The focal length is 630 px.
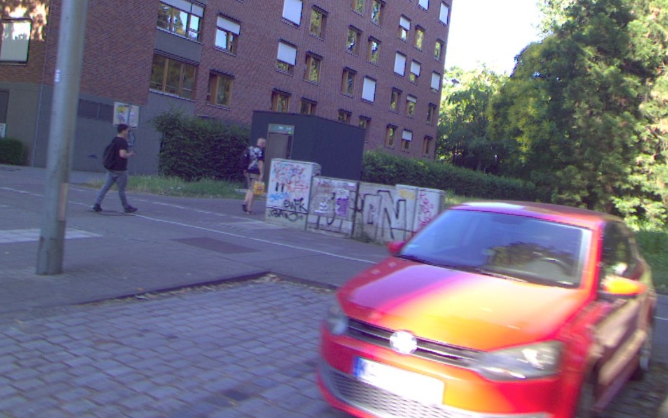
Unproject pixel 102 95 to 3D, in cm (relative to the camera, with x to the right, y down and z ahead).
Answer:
(-1056, -498, 2826)

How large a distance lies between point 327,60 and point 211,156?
22731mm

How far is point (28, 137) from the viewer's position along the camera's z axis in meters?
25.9

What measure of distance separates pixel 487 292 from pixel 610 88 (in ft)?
101

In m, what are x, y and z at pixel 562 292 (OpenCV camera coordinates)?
(1.38, 0.49, 3.86)

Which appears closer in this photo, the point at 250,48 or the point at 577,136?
the point at 577,136

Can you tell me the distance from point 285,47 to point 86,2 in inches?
1323

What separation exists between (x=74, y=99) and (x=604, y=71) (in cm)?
3152

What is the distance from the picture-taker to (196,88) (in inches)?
1313

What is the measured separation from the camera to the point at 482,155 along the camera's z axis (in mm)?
79703

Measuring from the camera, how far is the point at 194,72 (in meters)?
33.3

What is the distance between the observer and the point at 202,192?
1950 cm

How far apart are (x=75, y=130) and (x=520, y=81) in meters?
35.7

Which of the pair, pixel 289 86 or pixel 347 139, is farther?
pixel 289 86

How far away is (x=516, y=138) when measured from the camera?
34.7 meters

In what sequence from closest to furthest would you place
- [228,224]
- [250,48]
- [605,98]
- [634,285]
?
[634,285] < [228,224] < [605,98] < [250,48]

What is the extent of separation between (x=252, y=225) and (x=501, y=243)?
963 cm

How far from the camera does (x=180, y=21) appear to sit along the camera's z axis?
113 ft

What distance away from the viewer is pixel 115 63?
2863cm

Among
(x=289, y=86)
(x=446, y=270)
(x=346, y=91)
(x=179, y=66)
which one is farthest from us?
(x=346, y=91)

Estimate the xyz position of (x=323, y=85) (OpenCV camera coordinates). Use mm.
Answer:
(-728, -8388, 43962)

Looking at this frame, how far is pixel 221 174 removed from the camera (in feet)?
77.9

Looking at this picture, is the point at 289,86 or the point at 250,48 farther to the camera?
the point at 289,86
